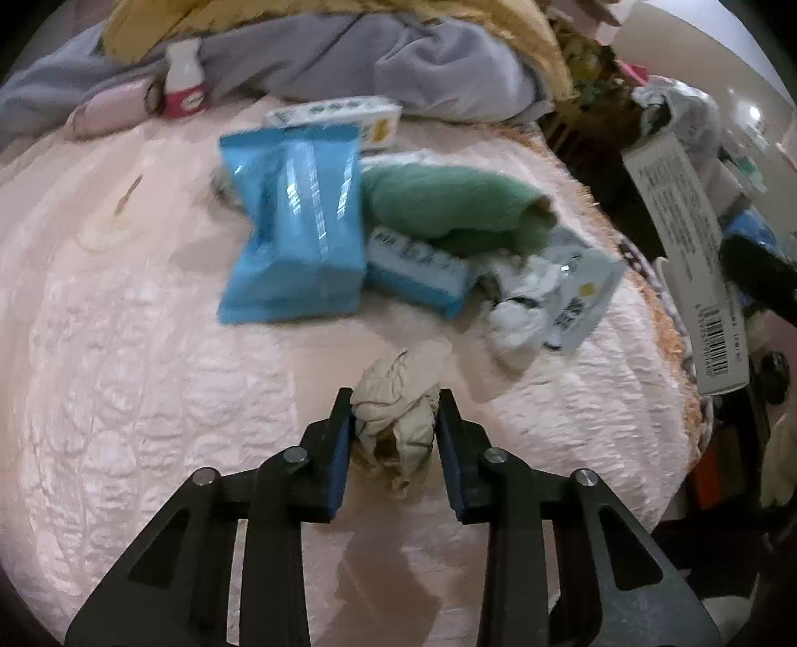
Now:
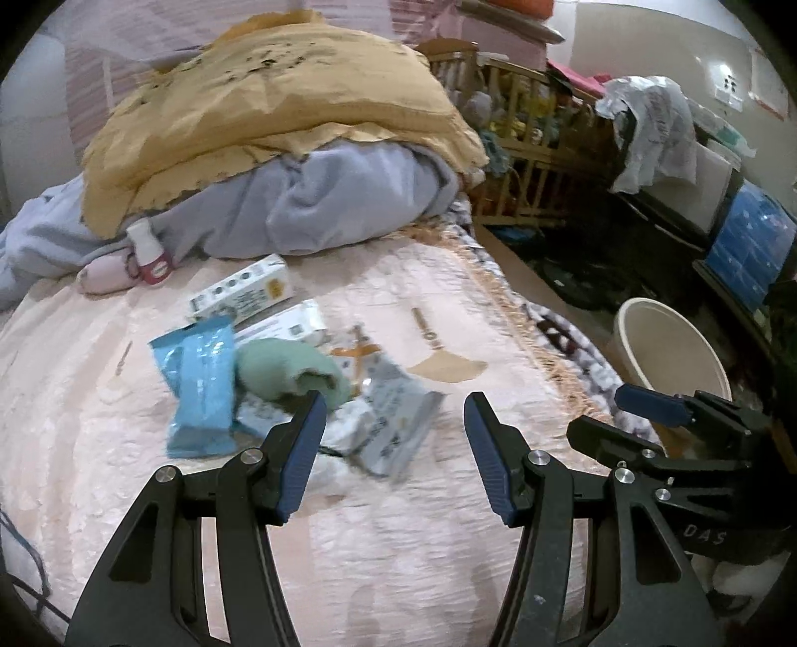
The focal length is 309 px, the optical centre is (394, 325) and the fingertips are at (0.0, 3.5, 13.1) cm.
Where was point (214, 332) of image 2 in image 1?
[331, 143]
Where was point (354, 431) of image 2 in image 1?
[555, 288]
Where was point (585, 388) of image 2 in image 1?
[662, 308]
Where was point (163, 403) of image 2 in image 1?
[203, 245]
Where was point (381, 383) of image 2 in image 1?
[550, 247]
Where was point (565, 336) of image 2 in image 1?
[638, 263]
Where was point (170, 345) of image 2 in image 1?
[255, 147]
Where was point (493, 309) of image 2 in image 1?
[587, 219]
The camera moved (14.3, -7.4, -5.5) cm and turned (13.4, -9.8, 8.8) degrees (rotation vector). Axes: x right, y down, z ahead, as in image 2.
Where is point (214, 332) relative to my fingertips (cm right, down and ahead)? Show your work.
Match in image 1: (331, 143)
Lens distortion: too large to triangulate
Depth by eye ≈ 24.3 cm
Right of the camera ≈ -16.1 cm
Down from the camera ≈ 0.6 cm
Offset = (right, down, depth) − fingertips = (-16.1, 0.6, 24.3) − (0.0, 3.5, 13.1) = (-16.1, -2.9, 11.2) cm
Between the fingers? no
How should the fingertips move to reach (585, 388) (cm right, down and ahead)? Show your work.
Match in image 1: (662, 308)
Lens distortion: too large to triangulate
Depth by eye ≈ 24.3 cm
Right of the camera ≈ 17.8 cm
Down from the camera ≈ 5.8 cm
Offset = (right, down, depth) − fingertips = (17.8, 5.8, 24.3) − (0.0, 3.5, 13.1) = (17.8, 2.3, 11.2) cm
Between the fingers? no
